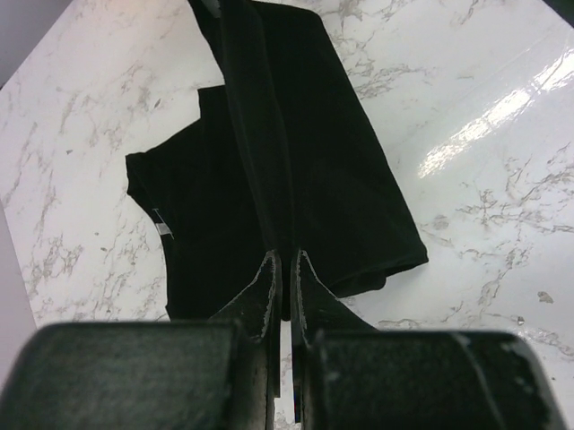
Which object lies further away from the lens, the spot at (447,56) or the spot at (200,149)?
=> the spot at (200,149)
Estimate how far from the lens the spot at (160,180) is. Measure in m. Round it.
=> 0.42 metres
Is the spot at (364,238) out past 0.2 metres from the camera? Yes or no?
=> yes
